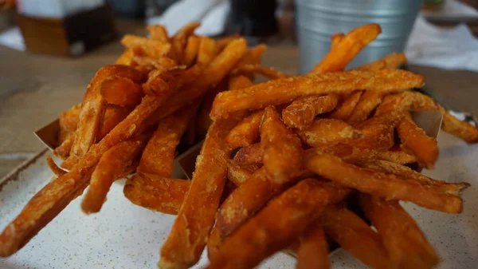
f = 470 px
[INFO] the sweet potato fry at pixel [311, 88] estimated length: 85mm.
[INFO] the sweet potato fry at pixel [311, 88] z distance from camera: 189mm.
